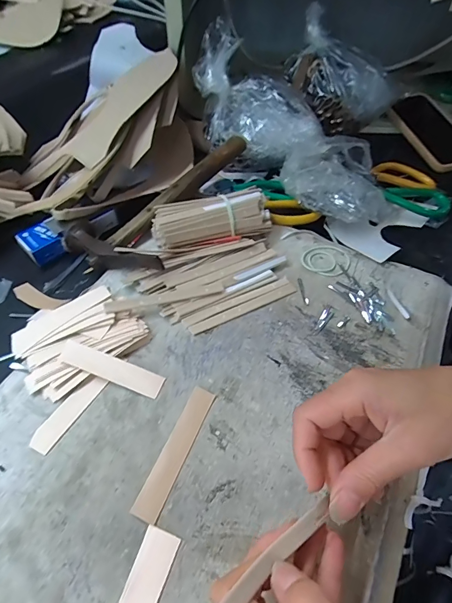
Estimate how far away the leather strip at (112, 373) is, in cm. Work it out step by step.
Endpoints: (62, 349), (160, 389)
True size ≈ 8.6 cm
Apparent size = √((160 − 62)² + (389 − 349)²) = 106 px
Focal length ≈ 370 px
Depth = focal length × true size / apparent size = 370 × 8.6 / 106 = 30.0 cm
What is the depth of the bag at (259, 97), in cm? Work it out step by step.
Endpoints: (209, 25), (320, 139)
True size ≈ 19.9 cm
Apparent size = √((320 − 209)² + (139 − 25)²) = 159 px
Depth = focal length × true size / apparent size = 370 × 19.9 / 159 = 46.3 cm
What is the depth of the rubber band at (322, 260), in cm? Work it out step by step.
Endpoints: (300, 260), (350, 260)
True size ≈ 5.1 cm
Apparent size = 350 − 300 = 50 px
Depth = focal length × true size / apparent size = 370 × 5.1 / 50 = 37.7 cm
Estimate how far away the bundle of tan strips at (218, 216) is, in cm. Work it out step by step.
Endpoints: (151, 232), (268, 212)
True size ≈ 12.1 cm
Apparent size = √((268 − 151)² + (232 − 212)²) = 119 px
Depth = focal length × true size / apparent size = 370 × 12.1 / 119 = 37.6 cm
